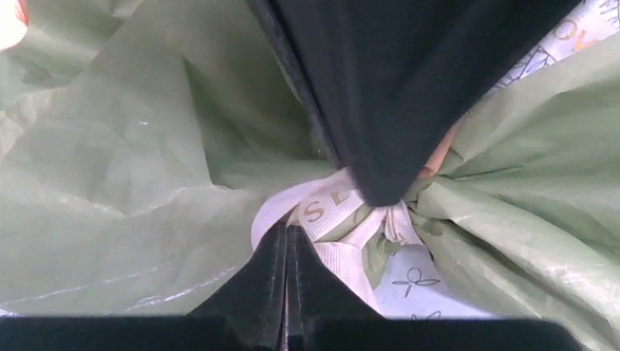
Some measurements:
- How far is the spot at (x=345, y=28) away from the spot at (x=66, y=13)? (in cm) Just the number.
= 17.5
- Given the spot at (x=345, y=28) and the spot at (x=279, y=174), return the one closer to the camera.
= spot at (x=345, y=28)
- Which of the spot at (x=472, y=185) and the spot at (x=553, y=290) is the camera farther from?
= spot at (x=472, y=185)
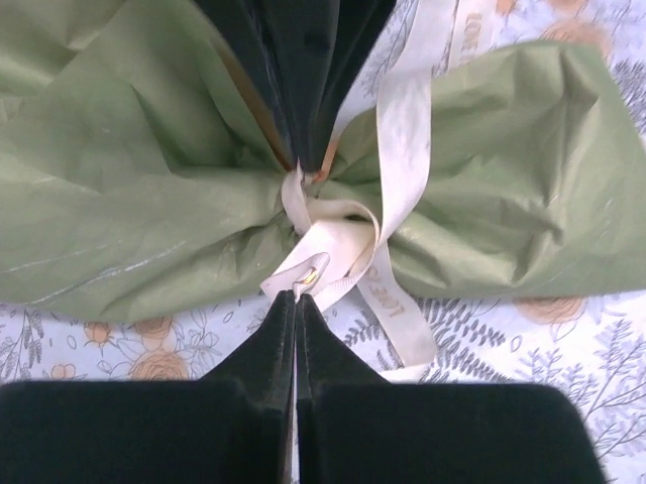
- How far is the spot at (x=576, y=388) away from the spot at (x=54, y=309)? (in cm) Just the number.
= 27.4
- Given the spot at (x=153, y=432) and the spot at (x=101, y=359), return the one closer to the camera.
= spot at (x=153, y=432)
- Which of the spot at (x=62, y=311) and the spot at (x=23, y=322) is the camera farther from?
= spot at (x=23, y=322)
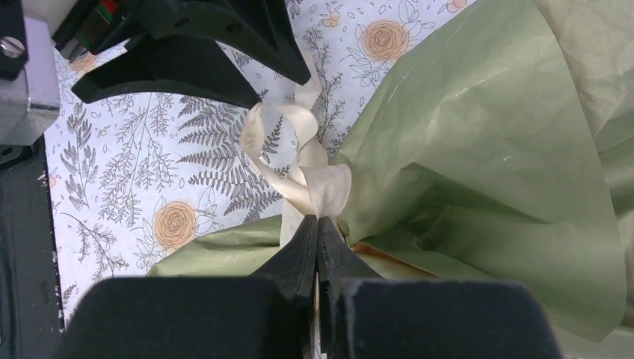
- How far is the spot at (x=543, y=183) away from the spot at (x=532, y=62)? (in cm) Just the number.
= 5.3
- Given the spot at (x=548, y=152) and the spot at (x=53, y=146), return the one closer to the camera.
= spot at (x=548, y=152)
- Which of the spot at (x=369, y=180) and the spot at (x=543, y=183) is the camera farther from?
= spot at (x=369, y=180)
